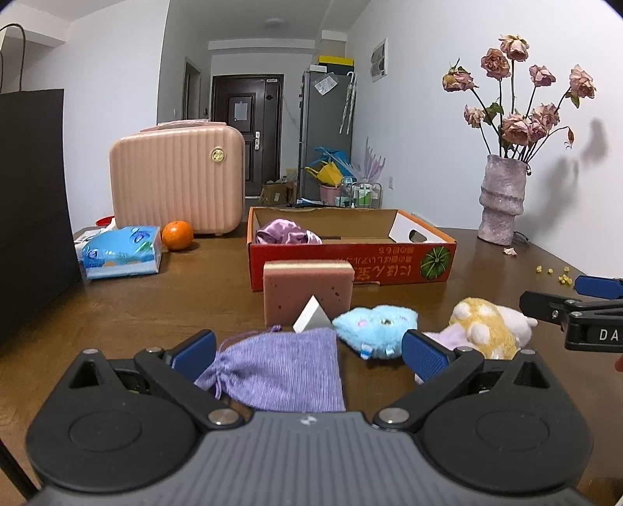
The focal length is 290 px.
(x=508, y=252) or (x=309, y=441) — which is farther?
(x=508, y=252)

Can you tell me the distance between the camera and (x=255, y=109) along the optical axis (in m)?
4.215

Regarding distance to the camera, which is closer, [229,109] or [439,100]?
[439,100]

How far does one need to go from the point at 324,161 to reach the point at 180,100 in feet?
6.079

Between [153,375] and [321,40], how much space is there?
413.7 centimetres

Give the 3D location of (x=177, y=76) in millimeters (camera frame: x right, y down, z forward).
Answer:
(-1463, -2041, 2514)

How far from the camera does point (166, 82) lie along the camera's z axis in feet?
7.349

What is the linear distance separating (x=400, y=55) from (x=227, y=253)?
192.0 cm

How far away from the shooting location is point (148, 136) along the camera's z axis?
1.597ft

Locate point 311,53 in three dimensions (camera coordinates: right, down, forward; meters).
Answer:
(0.024, -3.298, 3.805)

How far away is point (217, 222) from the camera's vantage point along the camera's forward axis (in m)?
0.581

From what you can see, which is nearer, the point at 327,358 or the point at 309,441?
the point at 309,441

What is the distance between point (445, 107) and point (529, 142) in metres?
0.831

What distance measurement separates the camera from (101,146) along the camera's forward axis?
7.145 feet

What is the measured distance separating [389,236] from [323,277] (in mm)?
378

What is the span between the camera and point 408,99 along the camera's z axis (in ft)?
5.193

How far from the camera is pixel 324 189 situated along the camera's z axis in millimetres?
2818

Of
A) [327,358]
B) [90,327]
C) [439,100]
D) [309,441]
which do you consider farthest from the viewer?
[439,100]

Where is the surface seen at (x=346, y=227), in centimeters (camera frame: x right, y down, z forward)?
(7.8, -7.1, 61.7)

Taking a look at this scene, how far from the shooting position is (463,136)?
3.592 ft

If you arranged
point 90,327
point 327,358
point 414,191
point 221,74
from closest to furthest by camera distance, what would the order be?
1. point 327,358
2. point 90,327
3. point 414,191
4. point 221,74

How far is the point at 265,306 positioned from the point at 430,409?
10.39 inches

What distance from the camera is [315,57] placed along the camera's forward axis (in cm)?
336.3
